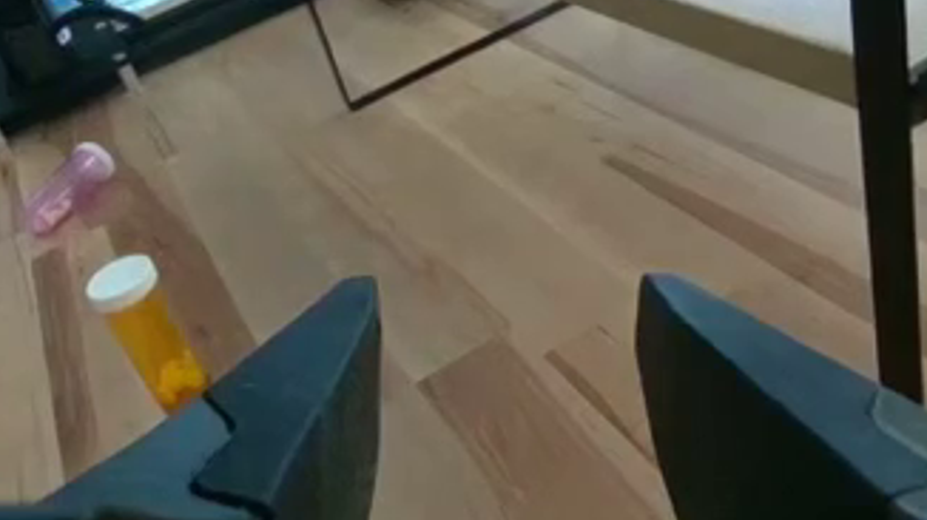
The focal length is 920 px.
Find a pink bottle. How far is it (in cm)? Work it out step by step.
Pixel: (86, 169)
Opposite edges: (29, 227), (106, 151)
Size in pixels = sqrt((106 - 29)**2 + (227 - 151)**2) = 108 px
Actual size ~ 6.3 cm
Distance from the camera = focal length * actual size / size in pixels = 920 * 6.3 / 108 = 53.7 cm
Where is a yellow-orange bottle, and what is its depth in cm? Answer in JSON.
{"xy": [123, 291], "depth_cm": 34.1}
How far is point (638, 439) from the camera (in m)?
0.29
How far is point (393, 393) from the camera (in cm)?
34.2
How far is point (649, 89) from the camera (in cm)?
47.7
